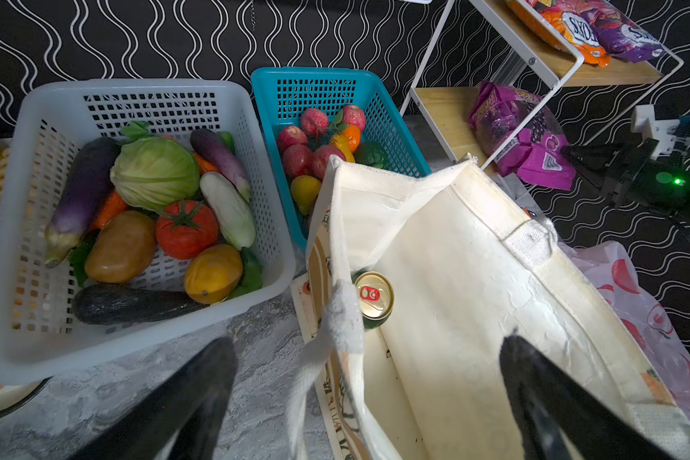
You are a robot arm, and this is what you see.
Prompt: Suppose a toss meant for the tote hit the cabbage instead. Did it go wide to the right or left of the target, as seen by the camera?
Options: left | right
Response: left

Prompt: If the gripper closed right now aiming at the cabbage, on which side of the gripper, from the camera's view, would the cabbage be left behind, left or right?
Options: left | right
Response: left

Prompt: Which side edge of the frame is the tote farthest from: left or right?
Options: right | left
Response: left

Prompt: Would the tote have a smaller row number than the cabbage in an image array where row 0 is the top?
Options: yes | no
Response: no

